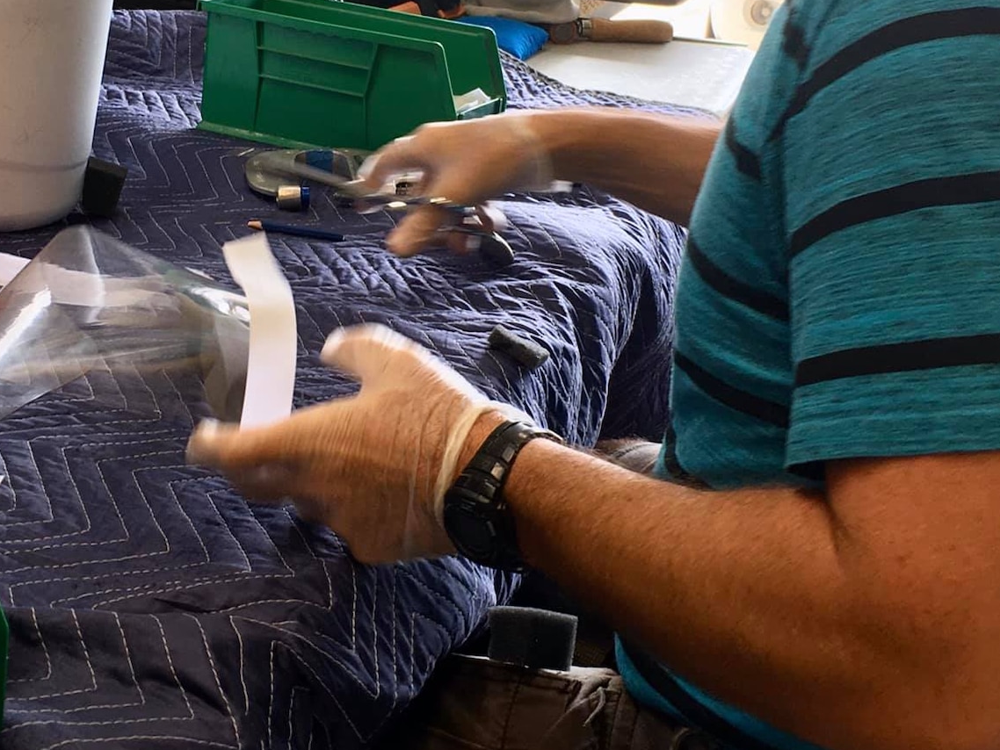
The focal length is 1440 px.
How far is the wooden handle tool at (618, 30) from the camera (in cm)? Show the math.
Edges: (549, 30), (672, 31)
True size across the line of sight ~ 17.5 cm
Apparent size = sqrt((672 - 549)**2 + (31 - 30)**2) = 123 px
Depth = focal length * true size / apparent size = 1440 * 17.5 / 123 = 204.9 cm
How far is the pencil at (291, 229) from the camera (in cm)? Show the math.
Edges: (248, 224), (347, 238)
True size across the line of sight ~ 8.2 cm
Apparent size = sqrt((347 - 248)**2 + (238 - 224)**2) = 100 px
Depth = focal length * true size / apparent size = 1440 * 8.2 / 100 = 118.1 cm
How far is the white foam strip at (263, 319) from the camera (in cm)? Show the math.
Edges: (253, 235), (272, 424)
True size across the line of sight ~ 12.6 cm
Apparent size = sqrt((272 - 253)**2 + (424 - 235)**2) = 190 px
Depth = focal length * true size / apparent size = 1440 * 12.6 / 190 = 95.5 cm
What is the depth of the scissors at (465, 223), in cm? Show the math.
Edges: (251, 154), (513, 256)
True size across the line of sight ~ 24.0 cm
Apparent size = sqrt((513 - 251)**2 + (256 - 154)**2) = 281 px
Depth = focal length * true size / apparent size = 1440 * 24.0 / 281 = 123.0 cm
